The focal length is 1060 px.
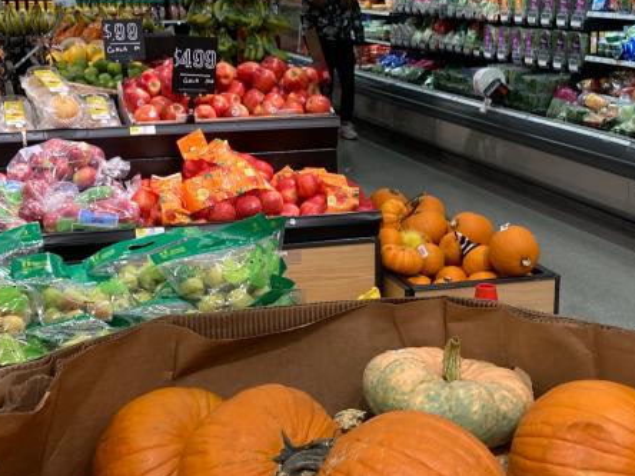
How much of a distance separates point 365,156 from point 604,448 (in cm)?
827

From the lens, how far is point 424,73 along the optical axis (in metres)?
10.2

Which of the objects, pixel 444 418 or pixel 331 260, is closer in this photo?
pixel 444 418

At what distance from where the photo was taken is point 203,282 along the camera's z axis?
7.56 ft

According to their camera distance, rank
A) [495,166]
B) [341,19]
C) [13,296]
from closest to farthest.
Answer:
[13,296], [495,166], [341,19]

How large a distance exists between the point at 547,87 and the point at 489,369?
6.91m

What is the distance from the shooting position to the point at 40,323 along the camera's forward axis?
2301 millimetres

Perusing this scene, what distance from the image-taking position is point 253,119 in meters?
4.39

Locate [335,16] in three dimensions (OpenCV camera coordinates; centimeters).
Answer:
(16, -200, 972)

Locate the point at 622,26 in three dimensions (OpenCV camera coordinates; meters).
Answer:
(2.23, -1.54, 7.79)

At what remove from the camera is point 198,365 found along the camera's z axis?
1504mm

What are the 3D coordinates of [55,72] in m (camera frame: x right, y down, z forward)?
(-1.15, -0.72, 4.74)

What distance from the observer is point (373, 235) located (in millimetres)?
3858

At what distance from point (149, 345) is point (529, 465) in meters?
0.53

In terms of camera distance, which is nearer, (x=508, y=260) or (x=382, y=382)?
(x=382, y=382)

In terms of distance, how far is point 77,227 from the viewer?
11.6ft

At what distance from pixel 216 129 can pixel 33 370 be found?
10.2 feet

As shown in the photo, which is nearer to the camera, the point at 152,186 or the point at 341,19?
the point at 152,186

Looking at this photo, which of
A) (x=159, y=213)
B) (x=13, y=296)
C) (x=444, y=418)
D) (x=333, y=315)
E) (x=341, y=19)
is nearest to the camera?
(x=444, y=418)

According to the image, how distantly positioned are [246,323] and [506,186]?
6.61 metres

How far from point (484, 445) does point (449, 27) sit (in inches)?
358

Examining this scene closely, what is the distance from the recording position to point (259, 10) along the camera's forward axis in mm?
5724

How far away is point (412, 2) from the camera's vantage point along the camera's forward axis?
415 inches
